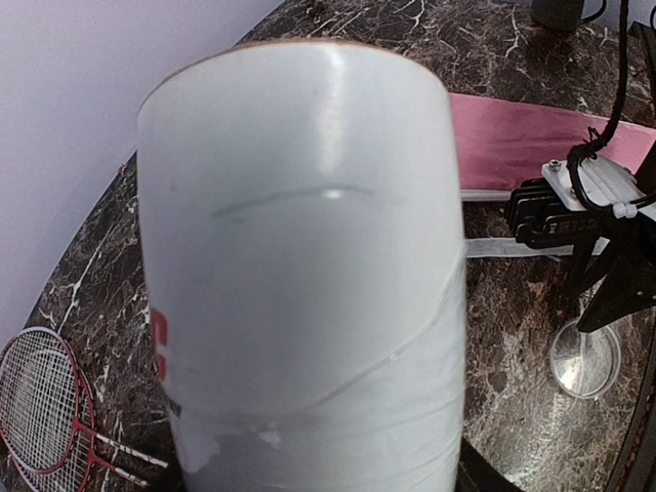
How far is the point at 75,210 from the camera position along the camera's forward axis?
1.580ft

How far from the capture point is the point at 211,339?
51 mm

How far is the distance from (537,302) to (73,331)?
1.712 ft

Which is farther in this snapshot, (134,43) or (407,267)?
(134,43)

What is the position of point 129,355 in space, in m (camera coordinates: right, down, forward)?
(-0.207, 0.118, 0.334)

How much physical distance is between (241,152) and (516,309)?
0.275 m

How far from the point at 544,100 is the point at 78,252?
66.4 cm

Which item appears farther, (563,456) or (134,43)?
(134,43)

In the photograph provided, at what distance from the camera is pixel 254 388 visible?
0.162 feet

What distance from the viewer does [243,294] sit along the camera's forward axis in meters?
0.049

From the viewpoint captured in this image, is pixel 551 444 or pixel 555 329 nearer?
pixel 551 444

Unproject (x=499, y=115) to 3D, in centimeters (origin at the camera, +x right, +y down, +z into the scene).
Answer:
(20.0, -14.7, 33.7)

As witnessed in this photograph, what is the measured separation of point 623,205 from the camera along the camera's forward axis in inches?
5.80

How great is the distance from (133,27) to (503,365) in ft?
2.201

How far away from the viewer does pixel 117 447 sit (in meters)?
0.275

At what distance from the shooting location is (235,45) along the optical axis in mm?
609

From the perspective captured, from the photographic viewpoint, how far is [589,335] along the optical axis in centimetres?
22.1

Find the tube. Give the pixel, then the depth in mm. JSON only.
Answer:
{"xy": [298, 257], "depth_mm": 48}
